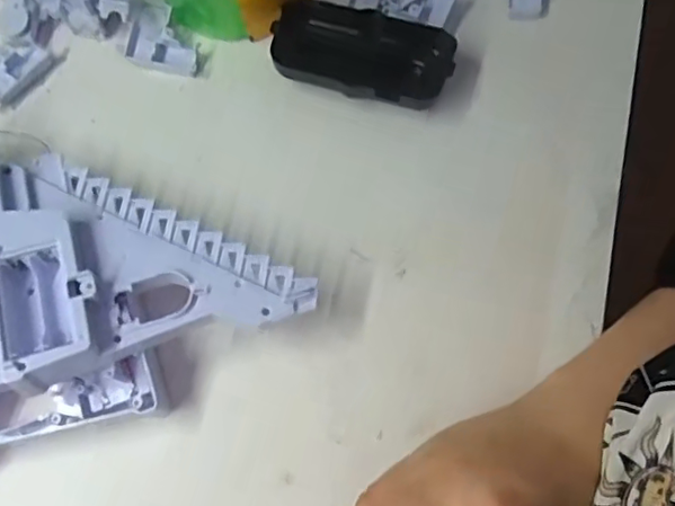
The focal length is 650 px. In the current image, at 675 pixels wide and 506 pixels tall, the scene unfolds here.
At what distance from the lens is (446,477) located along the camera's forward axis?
0.274 meters

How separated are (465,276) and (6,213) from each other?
0.256m

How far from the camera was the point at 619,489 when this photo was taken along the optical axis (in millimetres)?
280

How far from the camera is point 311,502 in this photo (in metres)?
0.345

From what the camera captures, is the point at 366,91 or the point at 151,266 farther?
the point at 366,91

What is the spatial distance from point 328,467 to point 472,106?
0.791 ft

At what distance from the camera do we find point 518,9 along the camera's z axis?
1.445ft

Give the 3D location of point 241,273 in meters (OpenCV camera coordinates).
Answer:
(-0.051, 0.012, 0.351)

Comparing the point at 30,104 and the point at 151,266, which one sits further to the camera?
the point at 30,104

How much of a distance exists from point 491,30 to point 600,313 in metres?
0.198

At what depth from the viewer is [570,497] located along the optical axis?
27.6 cm

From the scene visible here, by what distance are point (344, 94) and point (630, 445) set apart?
256 millimetres

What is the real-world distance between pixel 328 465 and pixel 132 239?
0.164m

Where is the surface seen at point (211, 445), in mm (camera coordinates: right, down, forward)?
(-70, 107, 353)

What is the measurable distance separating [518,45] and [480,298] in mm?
177

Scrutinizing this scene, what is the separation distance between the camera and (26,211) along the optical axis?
353 mm

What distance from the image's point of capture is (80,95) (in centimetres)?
43.3

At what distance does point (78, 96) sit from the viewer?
0.433 meters

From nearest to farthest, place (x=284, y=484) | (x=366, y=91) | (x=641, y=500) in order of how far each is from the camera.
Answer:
(x=641, y=500) < (x=284, y=484) < (x=366, y=91)

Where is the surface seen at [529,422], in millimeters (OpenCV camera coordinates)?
(92, 82, 307)

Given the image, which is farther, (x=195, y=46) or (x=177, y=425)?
(x=195, y=46)

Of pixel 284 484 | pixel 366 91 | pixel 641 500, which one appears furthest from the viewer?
pixel 366 91

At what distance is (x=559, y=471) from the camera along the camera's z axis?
0.921 ft
